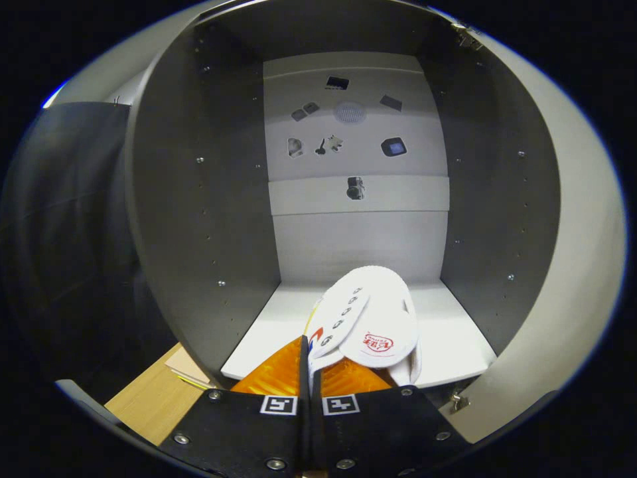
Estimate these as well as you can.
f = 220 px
Prompt: Camera distance of the point at x=295, y=360 in mm? Number only.
Response: 103

Prompt: dist the point at x=295, y=360 to the point at x=282, y=378 in mm? Number only.
Response: 21

Prompt: Would the point at x=454, y=267 be more than 670 millimetres from the camera in this shot? (Y/N)
Response: N

